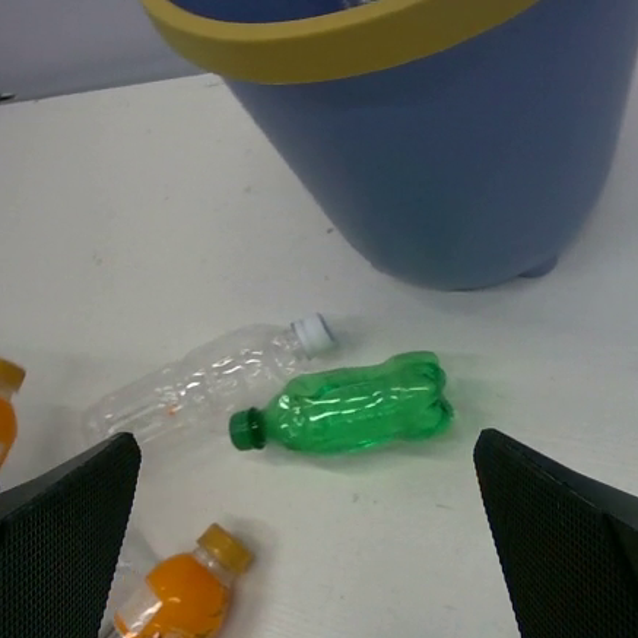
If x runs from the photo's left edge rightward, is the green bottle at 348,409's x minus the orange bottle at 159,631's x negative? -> no
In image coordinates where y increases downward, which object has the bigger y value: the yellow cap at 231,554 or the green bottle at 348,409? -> the yellow cap
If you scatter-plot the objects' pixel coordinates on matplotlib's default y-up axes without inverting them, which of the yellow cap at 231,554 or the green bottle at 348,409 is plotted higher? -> the yellow cap
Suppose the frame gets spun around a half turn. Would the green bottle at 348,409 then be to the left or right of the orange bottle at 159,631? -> left
